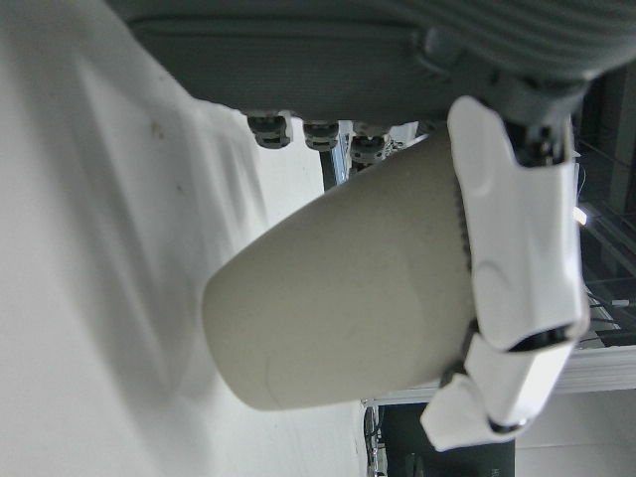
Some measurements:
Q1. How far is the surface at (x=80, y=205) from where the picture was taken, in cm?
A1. about 11.2 cm

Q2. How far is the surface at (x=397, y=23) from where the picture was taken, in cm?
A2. about 7.1 cm

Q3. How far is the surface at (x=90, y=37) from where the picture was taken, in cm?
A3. about 12.3 cm

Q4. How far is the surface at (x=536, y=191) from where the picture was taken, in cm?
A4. about 7.3 cm

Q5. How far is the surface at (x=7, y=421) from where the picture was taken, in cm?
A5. about 8.5 cm

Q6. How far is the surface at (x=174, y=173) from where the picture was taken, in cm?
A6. about 16.6 cm

